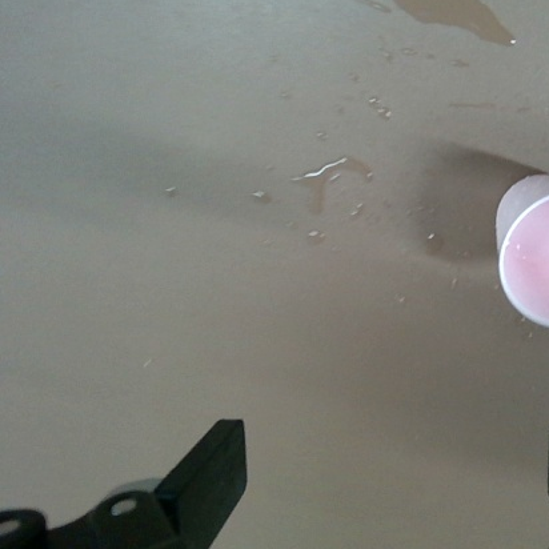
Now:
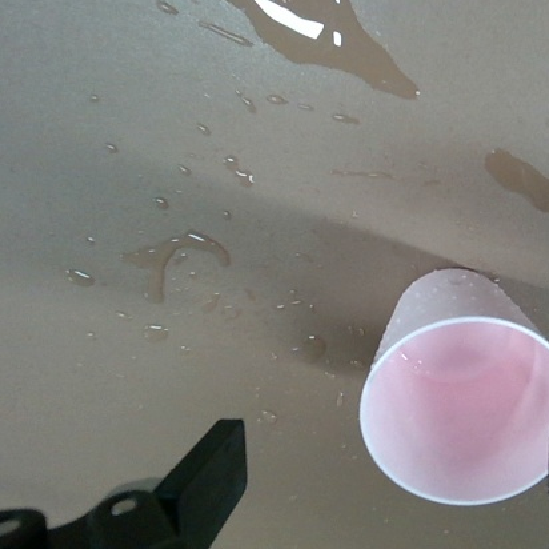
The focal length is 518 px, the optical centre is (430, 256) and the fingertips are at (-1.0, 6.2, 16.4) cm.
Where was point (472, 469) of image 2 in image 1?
out of view
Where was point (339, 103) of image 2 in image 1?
[455, 51]
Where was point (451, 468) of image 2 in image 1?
out of view
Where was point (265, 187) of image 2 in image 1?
[399, 119]
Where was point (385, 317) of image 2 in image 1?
[490, 215]
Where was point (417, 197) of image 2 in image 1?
[513, 121]
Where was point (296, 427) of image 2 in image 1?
[420, 306]
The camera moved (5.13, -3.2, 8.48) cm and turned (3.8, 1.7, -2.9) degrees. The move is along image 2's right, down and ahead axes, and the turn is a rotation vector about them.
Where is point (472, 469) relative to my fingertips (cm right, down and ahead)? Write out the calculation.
Same point in image 1: out of view, so can't triangulate
Estimated depth ≈ 20.6 cm
Right of the camera = (x - centre x) * depth / focal length = (472 - 430) * 20.6 / 518 = 1.7 cm
Down from the camera = (y - centre y) * depth / focal length = (469 - 256) * 20.6 / 518 = 8.5 cm
Offset = (right, down, depth) - fingertips = (1.7, 8.5, 20.6) - (-1.0, 6.2, 16.4) = (2.7, 2.3, 4.2) cm
Is that point where the fingertips would close? no
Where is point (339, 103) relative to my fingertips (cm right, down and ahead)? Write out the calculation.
Same point in image 1: (455, 51)
Lens distortion: small
With the camera's turn undone = (455, 51) rotated by (-3.8, -1.7, 2.9) degrees = (448, 91)
Disparity in x = 448 - 339 = 109 px
Pixels from centre = 448 - 430 = 18 px
Depth = (focal length * move right - pixels from centre * move ahead) / disparity = (518 * 5.13 - 18 * 8.48) / 109 = (2657.34 - 152.64) / 109 = 2504.7 / 109 = 23.0 cm
Right of the camera = (x - centre x) * depth / focal length = (339 - 430) * 23.0 / 518 = -4.0 cm
Down from the camera = (y - centre y) * depth / focal length = (103 - 256) * 23.0 / 518 = -6.8 cm
Offset = (right, down, depth) - fingertips = (-4.0, -6.8, 23.0) - (-1.0, 6.2, 16.4) = (-3.0, -13.0, 6.6) cm
Is that point where the fingertips would close? no
